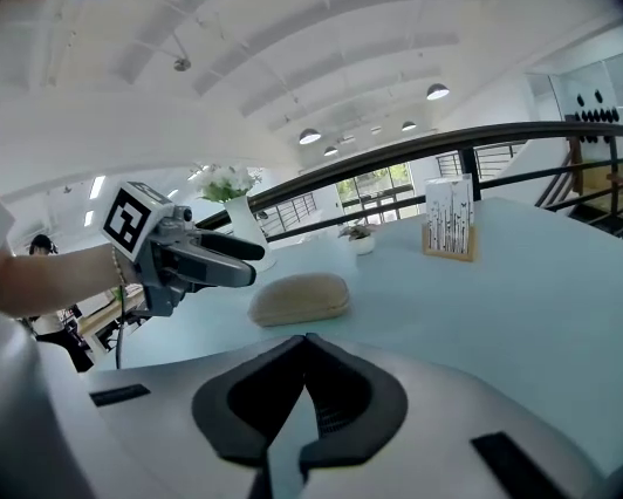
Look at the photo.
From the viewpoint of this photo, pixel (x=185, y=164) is 267 centimetres away.
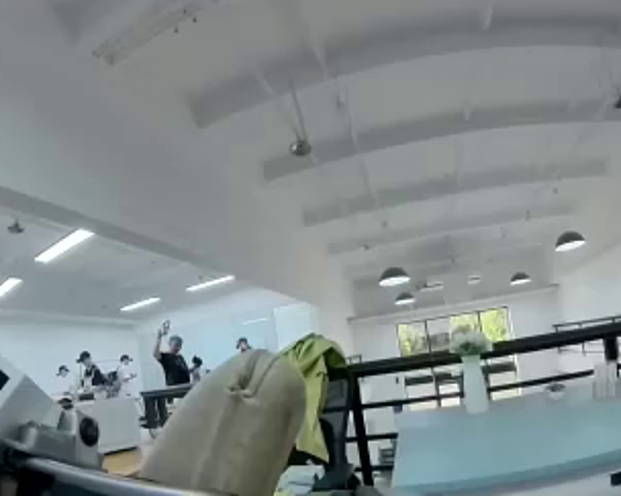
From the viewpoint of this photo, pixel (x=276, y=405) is 12 centimetres away.
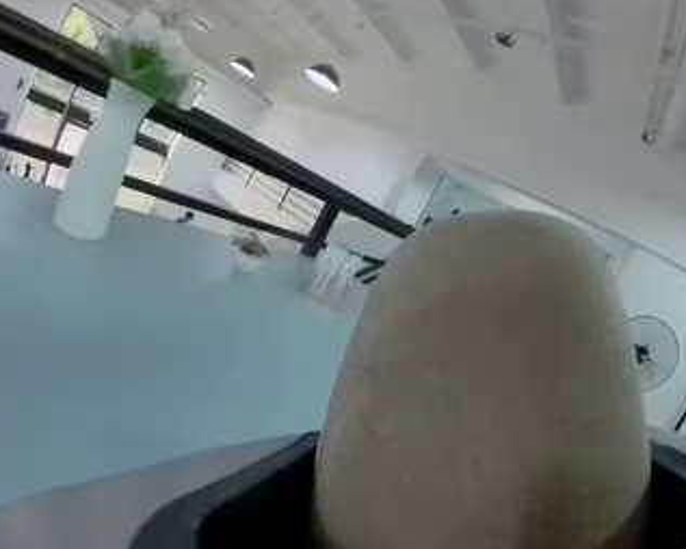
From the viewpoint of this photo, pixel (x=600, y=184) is 299 centimetres away.
